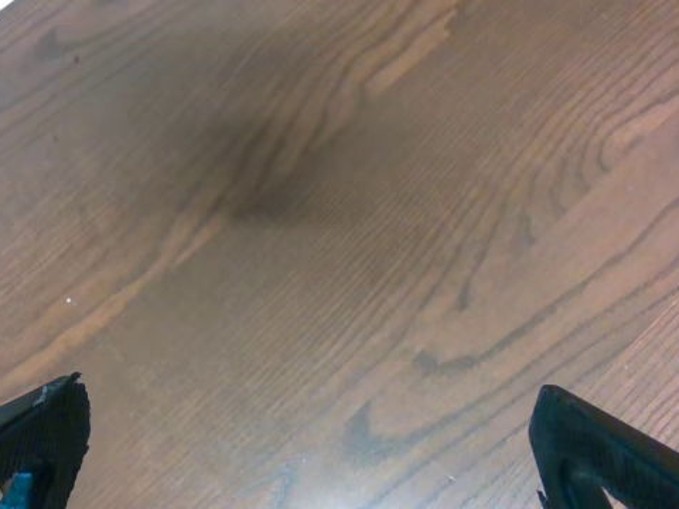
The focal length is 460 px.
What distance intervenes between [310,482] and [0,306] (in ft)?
0.96

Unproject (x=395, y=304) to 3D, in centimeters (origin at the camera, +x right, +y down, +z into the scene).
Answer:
(4.2, 3.9, 36.0)

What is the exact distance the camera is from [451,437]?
1.097 ft

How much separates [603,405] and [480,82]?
0.28 metres

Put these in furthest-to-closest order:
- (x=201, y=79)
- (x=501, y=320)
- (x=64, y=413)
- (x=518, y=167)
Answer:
(x=201, y=79)
(x=518, y=167)
(x=501, y=320)
(x=64, y=413)

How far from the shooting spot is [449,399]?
34.1 cm

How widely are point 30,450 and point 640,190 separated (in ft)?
1.42

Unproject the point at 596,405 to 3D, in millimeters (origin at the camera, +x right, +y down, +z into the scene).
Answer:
(182, 107, 339)

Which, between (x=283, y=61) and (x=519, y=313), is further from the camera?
(x=283, y=61)

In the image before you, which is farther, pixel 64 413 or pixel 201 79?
pixel 201 79

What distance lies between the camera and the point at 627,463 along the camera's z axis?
0.234 feet

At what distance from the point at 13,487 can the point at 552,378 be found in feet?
1.13

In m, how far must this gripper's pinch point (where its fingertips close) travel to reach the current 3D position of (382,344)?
0.26

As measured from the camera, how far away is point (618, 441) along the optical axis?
0.241 ft

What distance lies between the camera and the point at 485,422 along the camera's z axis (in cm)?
33.7

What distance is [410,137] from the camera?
0.40m

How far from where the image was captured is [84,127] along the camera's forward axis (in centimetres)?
40.7

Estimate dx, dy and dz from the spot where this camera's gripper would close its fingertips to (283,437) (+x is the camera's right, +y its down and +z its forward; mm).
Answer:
(-34, 100, 240)

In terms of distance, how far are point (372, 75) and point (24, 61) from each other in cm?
34.3

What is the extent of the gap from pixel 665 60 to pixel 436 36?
0.19 metres

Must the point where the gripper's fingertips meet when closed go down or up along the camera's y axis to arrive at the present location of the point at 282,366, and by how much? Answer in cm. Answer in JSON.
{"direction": "down", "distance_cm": 5.1}

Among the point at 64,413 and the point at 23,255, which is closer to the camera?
the point at 64,413

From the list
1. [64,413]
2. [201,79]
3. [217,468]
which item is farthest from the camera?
[201,79]

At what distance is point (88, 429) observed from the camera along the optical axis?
0.09m

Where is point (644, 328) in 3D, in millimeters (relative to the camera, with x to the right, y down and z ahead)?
(223, 55, 353)

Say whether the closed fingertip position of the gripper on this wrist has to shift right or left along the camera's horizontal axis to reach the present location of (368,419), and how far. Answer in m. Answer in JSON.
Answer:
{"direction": "right", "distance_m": 0.028}

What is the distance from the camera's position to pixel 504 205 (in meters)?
0.38
